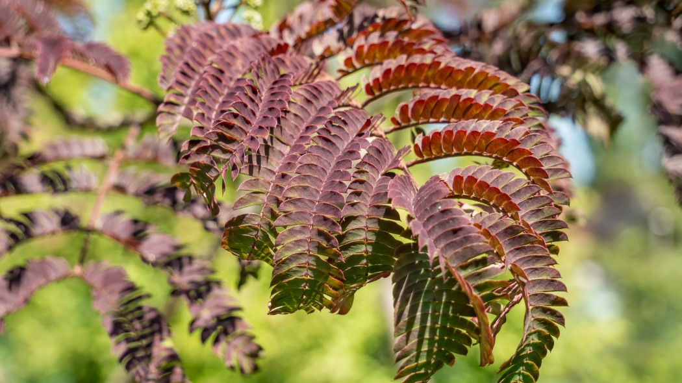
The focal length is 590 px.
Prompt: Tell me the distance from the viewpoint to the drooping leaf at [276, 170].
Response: about 28.1 cm

